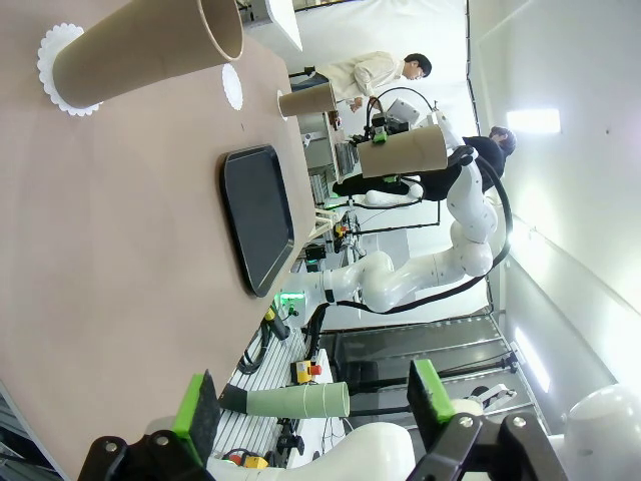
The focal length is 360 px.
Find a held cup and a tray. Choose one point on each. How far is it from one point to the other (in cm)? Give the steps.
Held cup: at (406, 152), depth: about 63.8 cm
Tray: at (255, 214), depth: about 74.2 cm
Gap in the image plane: about 30.8 cm
Depth gap = 74.2 - 63.8 = 10.4 cm
Straight-line distance = sqrt(gap in the image plane^2 + depth gap^2) = sqrt(30.8^2 + 10.4^2) = 32.5 cm
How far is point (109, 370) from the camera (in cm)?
26.7
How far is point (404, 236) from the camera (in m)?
2.85
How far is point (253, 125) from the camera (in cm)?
79.7
